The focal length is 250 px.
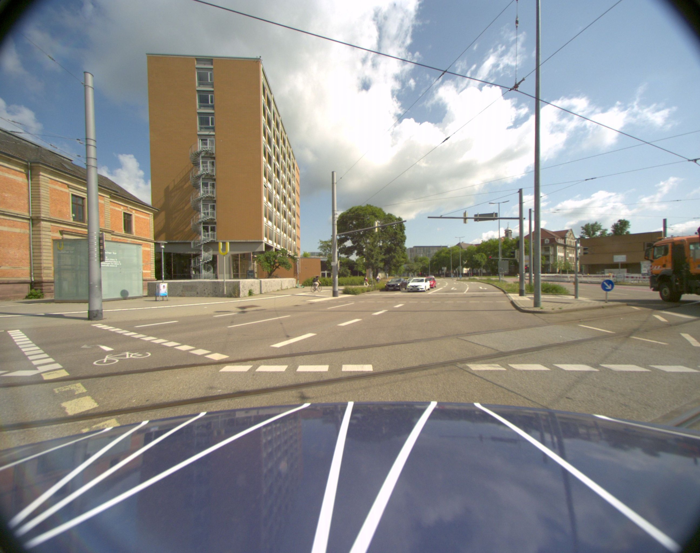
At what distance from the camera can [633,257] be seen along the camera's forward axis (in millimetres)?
39628

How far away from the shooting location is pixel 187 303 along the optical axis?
53.3ft

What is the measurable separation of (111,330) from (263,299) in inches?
412

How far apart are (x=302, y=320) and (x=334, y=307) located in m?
4.72

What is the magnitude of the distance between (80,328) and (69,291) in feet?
34.6

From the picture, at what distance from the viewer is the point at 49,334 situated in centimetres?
844

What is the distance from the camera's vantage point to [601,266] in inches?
1776

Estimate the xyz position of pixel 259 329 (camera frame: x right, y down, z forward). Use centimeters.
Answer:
(-312, 171, 837)

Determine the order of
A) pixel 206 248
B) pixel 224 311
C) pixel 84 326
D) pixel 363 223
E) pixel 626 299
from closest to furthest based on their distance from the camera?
pixel 84 326 → pixel 224 311 → pixel 626 299 → pixel 206 248 → pixel 363 223

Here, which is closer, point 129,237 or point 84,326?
point 84,326

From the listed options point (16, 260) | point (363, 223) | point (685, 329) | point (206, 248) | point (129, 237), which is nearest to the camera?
point (685, 329)

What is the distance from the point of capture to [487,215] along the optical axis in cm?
1745

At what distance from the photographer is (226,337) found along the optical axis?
7.18m

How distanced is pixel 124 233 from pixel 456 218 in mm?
35355

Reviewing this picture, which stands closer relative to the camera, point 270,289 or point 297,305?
point 297,305

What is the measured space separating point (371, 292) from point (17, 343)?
71.6ft

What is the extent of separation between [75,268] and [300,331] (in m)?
18.5

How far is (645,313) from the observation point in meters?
9.59

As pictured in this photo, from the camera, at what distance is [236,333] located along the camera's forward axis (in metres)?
7.78

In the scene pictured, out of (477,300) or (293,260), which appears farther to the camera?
(293,260)

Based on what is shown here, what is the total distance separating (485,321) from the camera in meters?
8.39

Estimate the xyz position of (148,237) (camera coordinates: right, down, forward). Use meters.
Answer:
(-26.33, -5.42, 31.93)

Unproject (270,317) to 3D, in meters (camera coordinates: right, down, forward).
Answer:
(-3.67, 1.75, 11.16)
